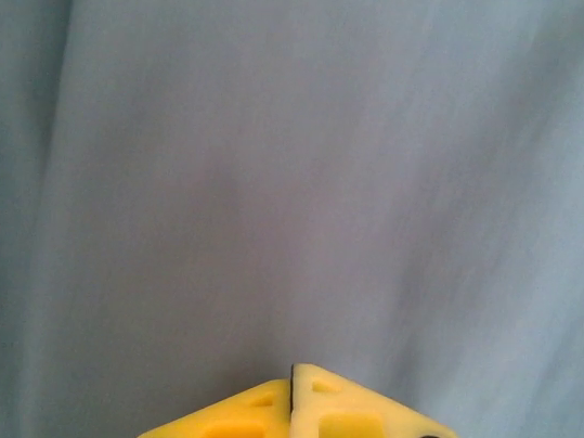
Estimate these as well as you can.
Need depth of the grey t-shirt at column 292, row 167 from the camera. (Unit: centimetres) about 10.9 centimetres
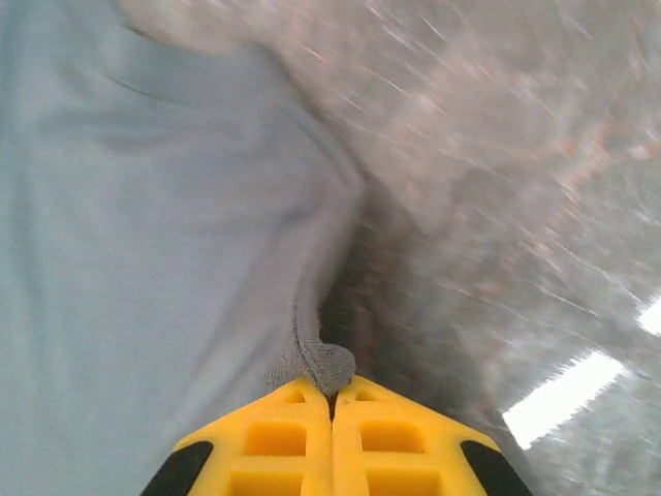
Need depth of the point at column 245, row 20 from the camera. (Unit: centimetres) about 18.3 centimetres
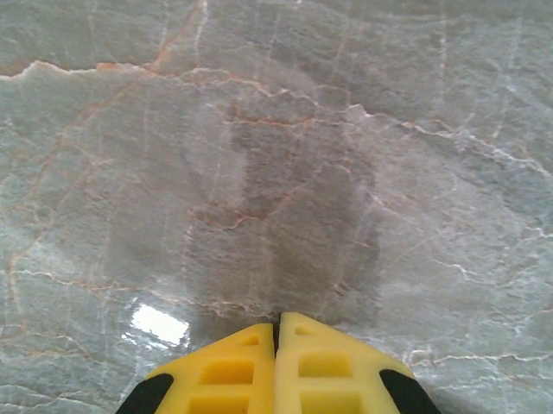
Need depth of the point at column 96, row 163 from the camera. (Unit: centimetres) about 8.8 centimetres
